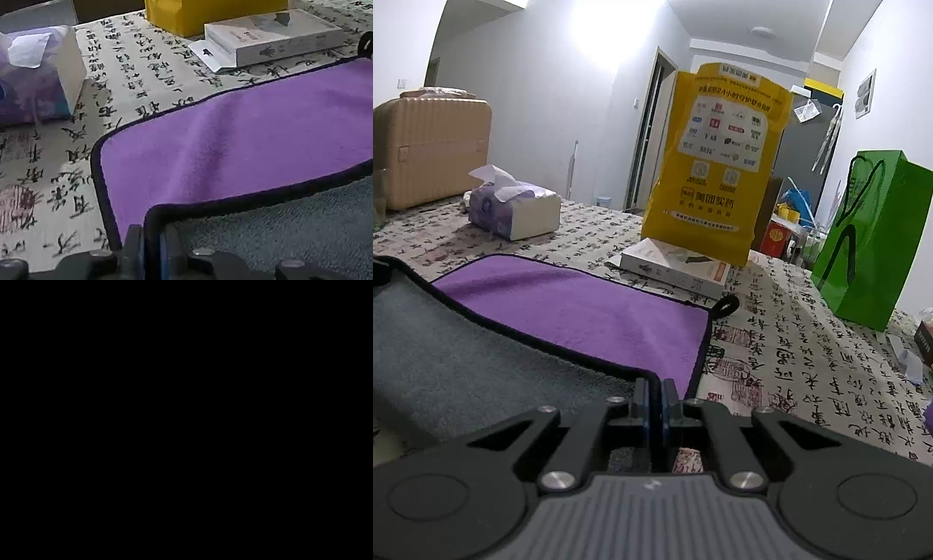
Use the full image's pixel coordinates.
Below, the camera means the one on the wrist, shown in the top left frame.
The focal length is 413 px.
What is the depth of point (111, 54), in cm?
50.3
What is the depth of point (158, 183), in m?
0.262
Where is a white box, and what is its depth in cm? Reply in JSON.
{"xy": [276, 37], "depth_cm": 40.2}
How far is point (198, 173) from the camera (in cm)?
26.3
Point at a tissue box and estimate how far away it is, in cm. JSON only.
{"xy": [12, 92], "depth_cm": 35.2}
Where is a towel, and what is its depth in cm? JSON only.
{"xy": [265, 141], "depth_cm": 28.2}
